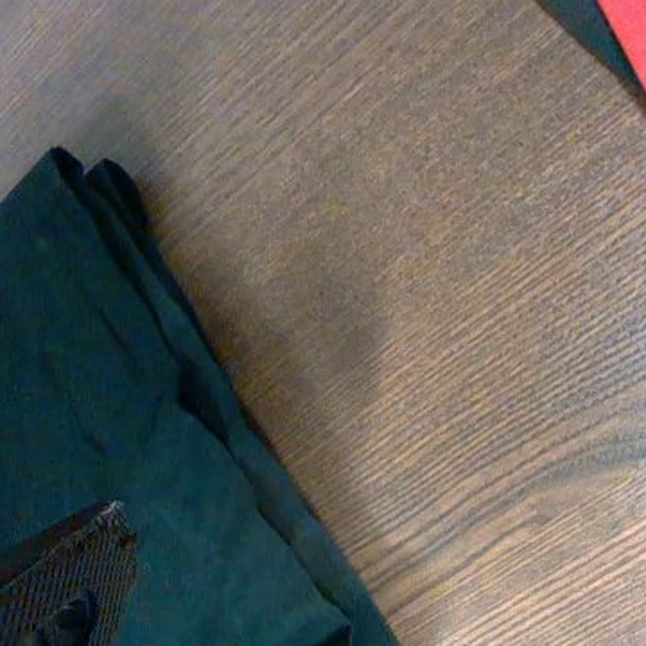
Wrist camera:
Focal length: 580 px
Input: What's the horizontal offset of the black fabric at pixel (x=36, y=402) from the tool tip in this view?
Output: Estimate: 16.9cm to the left.
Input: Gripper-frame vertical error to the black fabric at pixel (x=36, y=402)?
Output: It's 7.2cm down.
